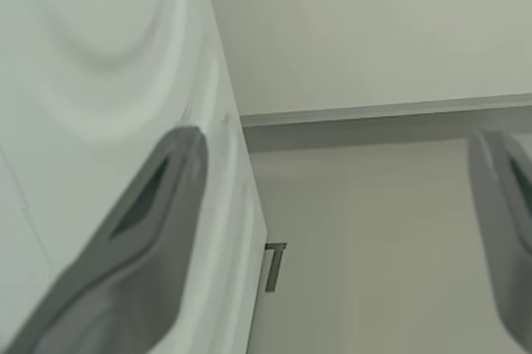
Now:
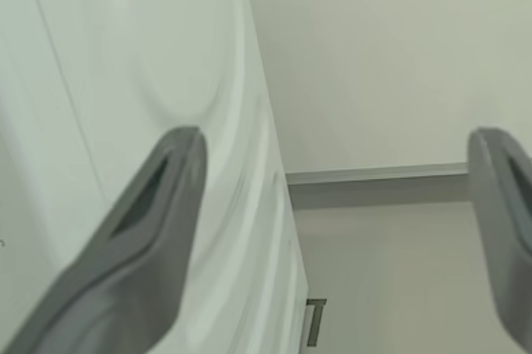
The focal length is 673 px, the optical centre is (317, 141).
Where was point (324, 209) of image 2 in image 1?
[283, 151]
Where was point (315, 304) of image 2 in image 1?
[274, 248]
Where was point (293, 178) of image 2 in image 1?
[248, 120]
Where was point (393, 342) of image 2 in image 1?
[352, 287]
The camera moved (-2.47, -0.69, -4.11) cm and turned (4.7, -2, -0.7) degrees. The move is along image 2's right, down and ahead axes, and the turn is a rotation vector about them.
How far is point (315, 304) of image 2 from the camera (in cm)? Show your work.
Same point in image 1: (274, 248)
Lens distortion: small
Corrected for the turn = (274, 248) rotated by (-4.7, 2, 0.7) degrees = (295, 305)
Shift in x = 295 − 315 = -20 px
Pixels from centre = 295 − 317 = -22 px
Depth = (focal length × move right − pixels from centre × move ahead) / shift = (673 × (-2.47) − (-22) × (-4.11)) / (-20) = (-1662.31 − 90.42) / (-20) = -1752.73 / (-20) = 87.6 cm
